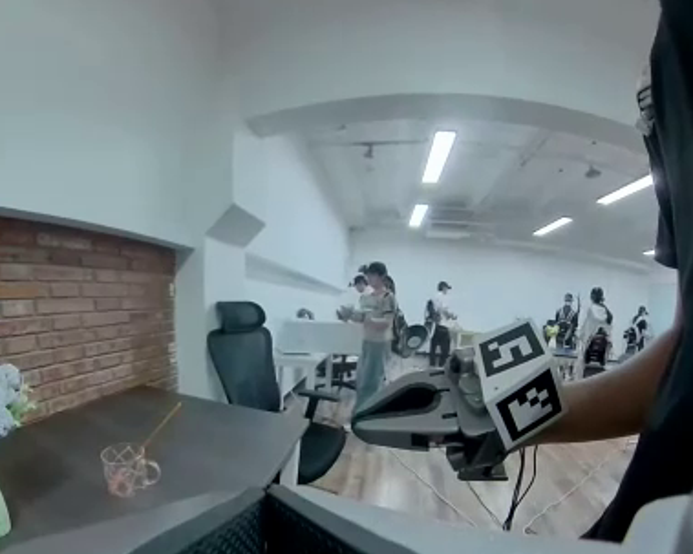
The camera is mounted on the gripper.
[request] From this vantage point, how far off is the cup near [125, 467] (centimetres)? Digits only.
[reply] 33.0
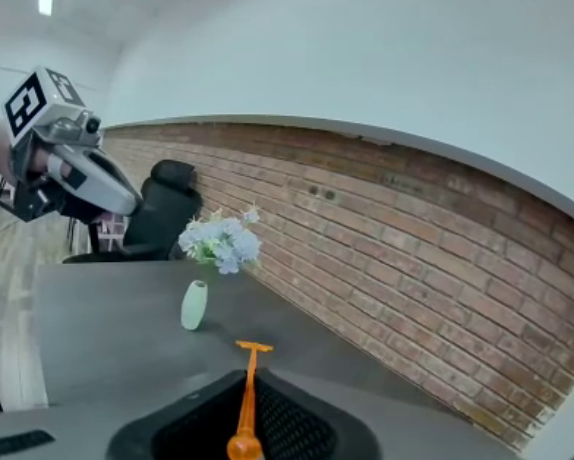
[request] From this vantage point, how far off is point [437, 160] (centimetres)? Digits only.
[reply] 64.3
